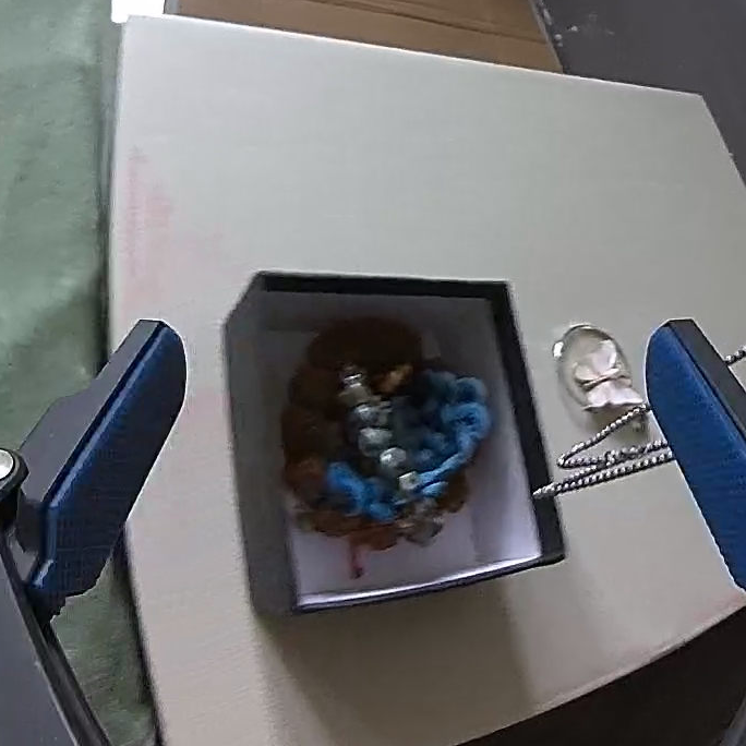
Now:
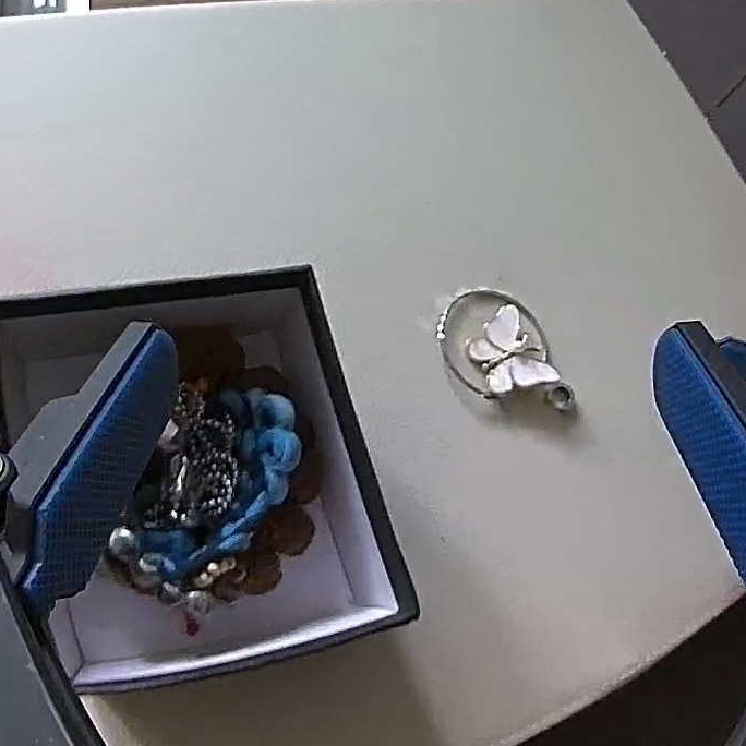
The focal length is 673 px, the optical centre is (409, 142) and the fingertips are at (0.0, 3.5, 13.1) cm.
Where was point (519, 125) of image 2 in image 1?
[620, 197]
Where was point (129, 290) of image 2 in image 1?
[361, 280]
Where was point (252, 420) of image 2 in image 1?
[450, 396]
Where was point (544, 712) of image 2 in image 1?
[607, 670]
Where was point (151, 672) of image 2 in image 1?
[326, 600]
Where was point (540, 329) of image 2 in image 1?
[626, 362]
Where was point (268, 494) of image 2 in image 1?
[461, 454]
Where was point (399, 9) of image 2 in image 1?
[531, 83]
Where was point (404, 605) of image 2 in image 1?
[545, 553]
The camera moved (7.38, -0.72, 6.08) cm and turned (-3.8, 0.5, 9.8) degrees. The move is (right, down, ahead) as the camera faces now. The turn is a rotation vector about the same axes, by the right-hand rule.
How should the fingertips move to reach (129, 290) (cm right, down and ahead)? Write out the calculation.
In image 1: (361, 280)
Lens distortion: too large to triangulate
Depth by eye ~ 18.3 cm
Right of the camera ~ -8.3 cm
Down from the camera ~ 4.4 cm
Offset = (right, down, depth) - fingertips = (-8.3, 4.4, 18.3) - (0.0, 3.5, 13.1) = (-8.3, 0.9, 5.2) cm
Between the fingers? no
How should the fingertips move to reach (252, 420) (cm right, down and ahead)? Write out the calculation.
In image 1: (450, 396)
Lens distortion: too large to triangulate
Depth by eye ~ 19.3 cm
Right of the camera ~ -4.9 cm
Down from the camera ~ 8.7 cm
Offset = (right, down, depth) - fingertips = (-4.9, 8.7, 19.3) - (0.0, 3.5, 13.1) = (-4.9, 5.2, 6.2) cm
Between the fingers? no
